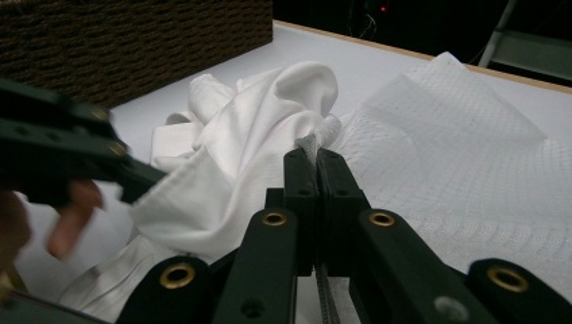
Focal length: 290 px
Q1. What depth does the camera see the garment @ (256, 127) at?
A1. 16.1 centimetres.

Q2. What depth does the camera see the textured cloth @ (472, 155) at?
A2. 26.2 centimetres.

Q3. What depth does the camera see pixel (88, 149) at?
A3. 12.3 centimetres.

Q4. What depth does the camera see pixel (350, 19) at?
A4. 161.5 centimetres.

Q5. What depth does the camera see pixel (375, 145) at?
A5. 26.9 centimetres.

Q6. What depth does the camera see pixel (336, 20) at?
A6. 162.0 centimetres.

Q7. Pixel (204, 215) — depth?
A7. 13.5 centimetres.

